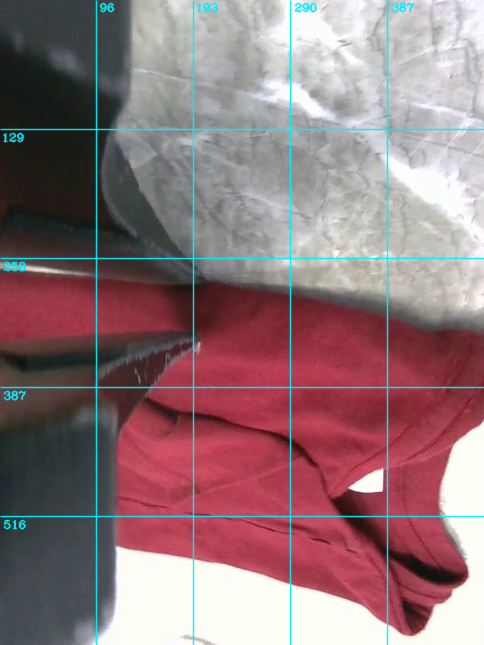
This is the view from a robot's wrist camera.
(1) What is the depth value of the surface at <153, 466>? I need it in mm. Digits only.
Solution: 223
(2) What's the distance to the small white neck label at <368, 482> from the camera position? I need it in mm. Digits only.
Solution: 180
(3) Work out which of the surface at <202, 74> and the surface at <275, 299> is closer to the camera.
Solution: surface at <202, 74>
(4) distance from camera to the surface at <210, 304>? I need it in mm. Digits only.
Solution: 148
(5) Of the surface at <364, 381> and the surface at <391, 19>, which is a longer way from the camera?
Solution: surface at <364, 381>
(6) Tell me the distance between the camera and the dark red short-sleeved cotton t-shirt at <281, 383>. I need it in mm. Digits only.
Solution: 155
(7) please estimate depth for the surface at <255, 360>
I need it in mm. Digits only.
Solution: 149
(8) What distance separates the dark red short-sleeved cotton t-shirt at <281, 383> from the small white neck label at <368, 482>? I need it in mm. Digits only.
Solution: 70
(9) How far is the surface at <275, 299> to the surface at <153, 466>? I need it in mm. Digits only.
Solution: 137
